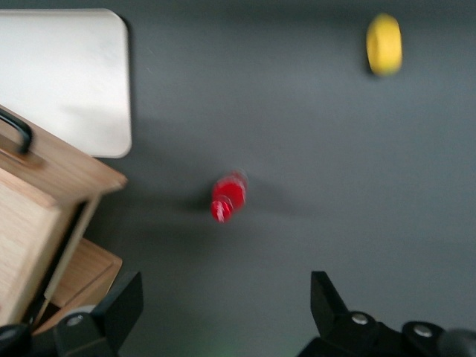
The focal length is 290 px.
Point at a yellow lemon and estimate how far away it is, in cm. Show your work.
Position in the image: (384, 44)
Endpoints: (365, 46), (401, 43)
Size in pixels = √((401 − 365)² + (46 − 43)²) = 36 px
Actual size ≈ 5.5 cm
Depth = focal length × actual size ÷ size in pixels = 290 × 5.5 ÷ 36 = 44.3 cm
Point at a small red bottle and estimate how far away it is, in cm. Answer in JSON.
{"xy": [227, 198], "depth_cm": 39.6}
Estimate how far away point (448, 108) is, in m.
0.508
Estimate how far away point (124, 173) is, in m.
0.584
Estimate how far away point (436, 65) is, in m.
0.496
